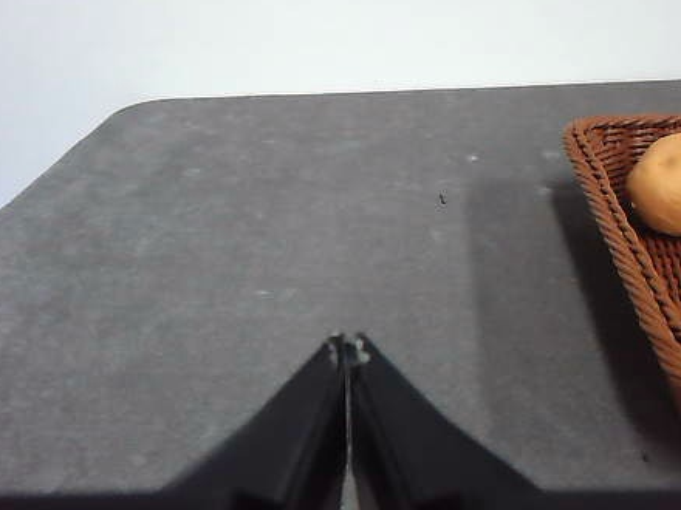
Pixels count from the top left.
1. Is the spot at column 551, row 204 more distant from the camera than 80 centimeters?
no
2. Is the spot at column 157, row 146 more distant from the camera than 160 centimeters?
no
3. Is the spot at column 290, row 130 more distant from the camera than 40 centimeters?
yes
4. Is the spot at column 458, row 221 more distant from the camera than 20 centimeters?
yes
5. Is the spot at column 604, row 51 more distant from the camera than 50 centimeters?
yes
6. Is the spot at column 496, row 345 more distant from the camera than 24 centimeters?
yes
